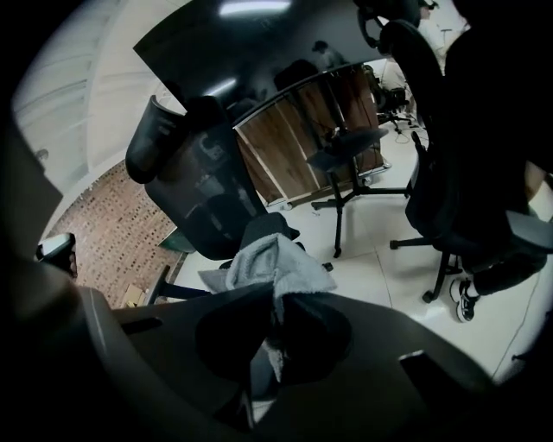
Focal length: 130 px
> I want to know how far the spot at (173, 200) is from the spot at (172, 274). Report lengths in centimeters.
258.5cm
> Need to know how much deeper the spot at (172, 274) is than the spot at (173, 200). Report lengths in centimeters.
161.3cm
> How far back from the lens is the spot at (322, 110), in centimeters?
71.4cm
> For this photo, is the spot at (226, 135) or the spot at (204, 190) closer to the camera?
The spot at (226, 135)
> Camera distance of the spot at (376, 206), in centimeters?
93.0cm
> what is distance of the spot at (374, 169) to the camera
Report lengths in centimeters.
94.9cm
